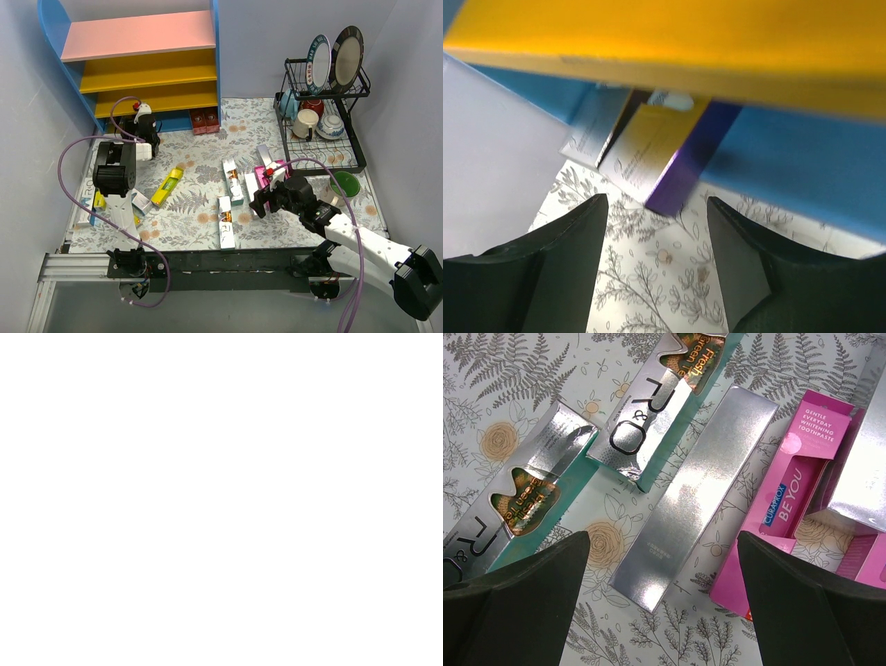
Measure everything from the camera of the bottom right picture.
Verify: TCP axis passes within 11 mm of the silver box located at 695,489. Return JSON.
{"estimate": false}
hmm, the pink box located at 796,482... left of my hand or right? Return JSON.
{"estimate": "right"}
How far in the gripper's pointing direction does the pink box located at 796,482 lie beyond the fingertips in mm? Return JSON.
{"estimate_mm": 57}
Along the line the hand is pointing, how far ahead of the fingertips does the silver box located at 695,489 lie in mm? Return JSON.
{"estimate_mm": 45}
